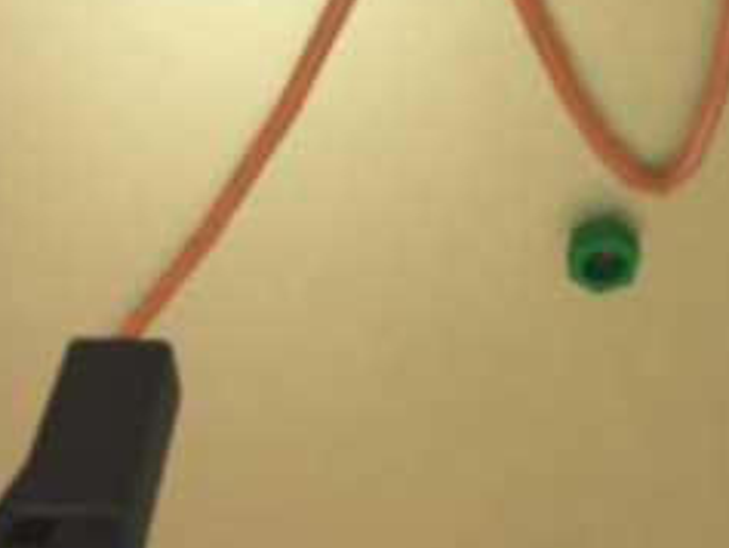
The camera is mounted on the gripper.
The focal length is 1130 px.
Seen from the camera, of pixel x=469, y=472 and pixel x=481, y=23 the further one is pixel x=469, y=472.
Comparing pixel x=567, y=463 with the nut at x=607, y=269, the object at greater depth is pixel x=567, y=463.
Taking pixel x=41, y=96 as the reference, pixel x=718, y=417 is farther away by 55 millimeters.
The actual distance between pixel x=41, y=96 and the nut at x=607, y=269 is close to 138 millimeters.
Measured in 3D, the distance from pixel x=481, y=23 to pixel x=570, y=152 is 39 millimeters.
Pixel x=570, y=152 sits 258 millimeters from the camera.
